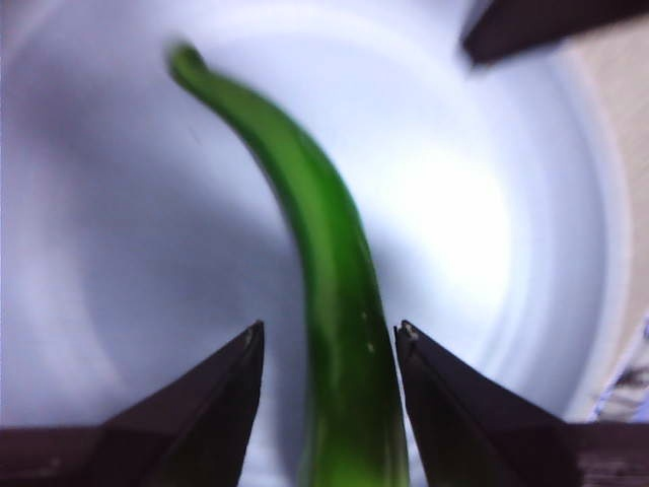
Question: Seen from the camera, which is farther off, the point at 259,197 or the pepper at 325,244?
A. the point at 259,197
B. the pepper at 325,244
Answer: A. the point at 259,197

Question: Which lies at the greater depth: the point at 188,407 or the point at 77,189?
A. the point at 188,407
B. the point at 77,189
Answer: B. the point at 77,189

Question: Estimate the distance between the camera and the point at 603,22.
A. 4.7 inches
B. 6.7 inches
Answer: A. 4.7 inches

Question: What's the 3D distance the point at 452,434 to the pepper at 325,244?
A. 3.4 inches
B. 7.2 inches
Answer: A. 3.4 inches

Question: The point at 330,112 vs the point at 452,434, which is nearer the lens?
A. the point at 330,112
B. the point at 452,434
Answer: B. the point at 452,434

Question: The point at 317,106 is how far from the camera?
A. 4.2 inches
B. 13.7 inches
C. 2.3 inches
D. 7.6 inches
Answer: D. 7.6 inches

